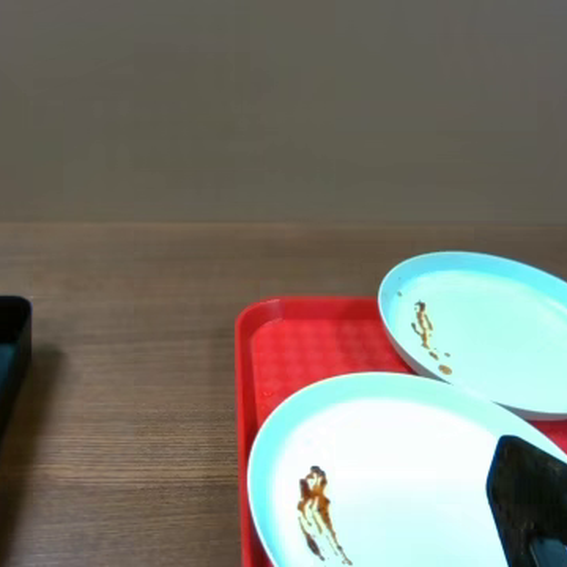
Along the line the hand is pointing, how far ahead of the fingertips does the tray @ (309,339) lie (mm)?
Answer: 281mm.
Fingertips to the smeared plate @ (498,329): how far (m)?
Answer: 0.386m.
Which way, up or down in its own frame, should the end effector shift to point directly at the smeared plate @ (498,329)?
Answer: Down.
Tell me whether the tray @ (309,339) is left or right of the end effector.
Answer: Right.
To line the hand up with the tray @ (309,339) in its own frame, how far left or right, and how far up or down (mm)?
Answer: Right: 59mm / down: 148mm.
